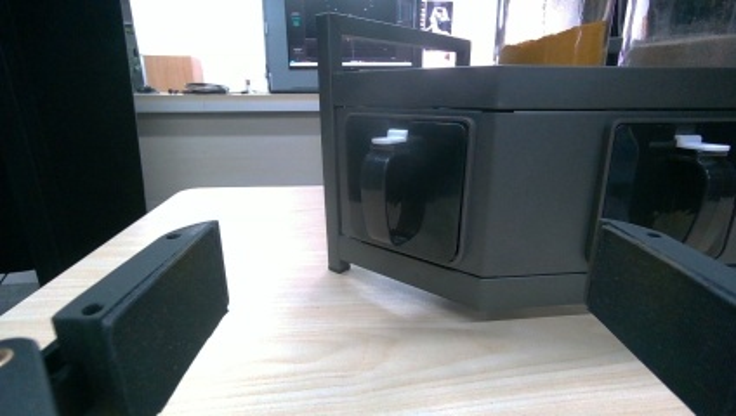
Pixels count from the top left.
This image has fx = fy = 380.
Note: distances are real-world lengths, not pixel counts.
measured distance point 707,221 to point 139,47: 4.211m
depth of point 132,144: 1.219m
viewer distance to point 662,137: 0.211m
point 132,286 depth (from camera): 0.064m
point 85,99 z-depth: 1.160m
